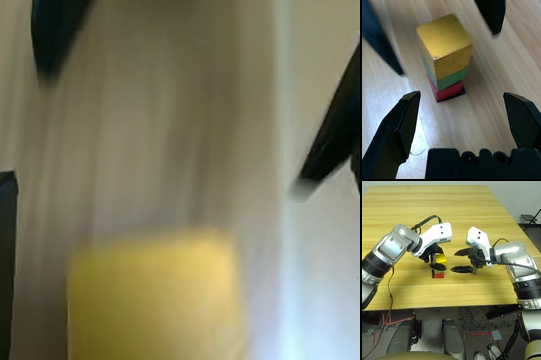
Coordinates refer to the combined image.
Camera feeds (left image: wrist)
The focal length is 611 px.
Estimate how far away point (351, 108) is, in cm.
14.3
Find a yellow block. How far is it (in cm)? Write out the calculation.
Location: (156, 317)
Opposite edges: (68, 327), (245, 321)
Size in pixels = √((245 − 68)² + (327 − 321)²) = 177 px
True size ≈ 5.0 cm
Distance from the camera = focal length × true size ÷ size in pixels = 611 × 5.0 ÷ 177 = 17.3 cm
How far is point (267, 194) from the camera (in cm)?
25.9
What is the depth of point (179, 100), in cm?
27.5
